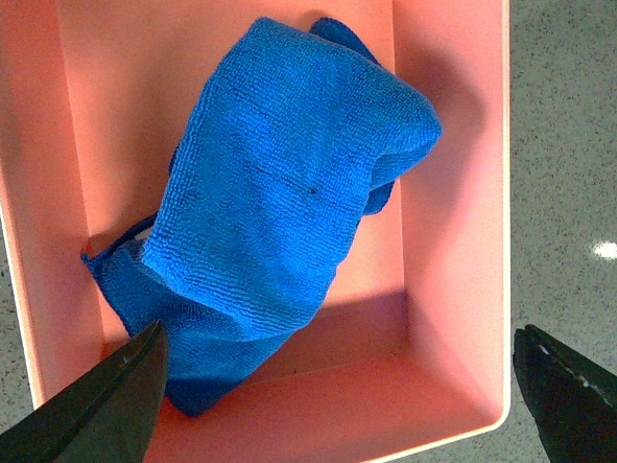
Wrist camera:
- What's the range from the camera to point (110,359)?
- Looks like 8.1 cm.
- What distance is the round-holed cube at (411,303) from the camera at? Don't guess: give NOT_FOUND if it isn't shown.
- NOT_FOUND
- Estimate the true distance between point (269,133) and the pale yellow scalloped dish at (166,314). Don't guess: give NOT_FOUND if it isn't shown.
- NOT_FOUND
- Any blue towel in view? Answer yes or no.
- yes
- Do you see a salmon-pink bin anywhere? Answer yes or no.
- yes
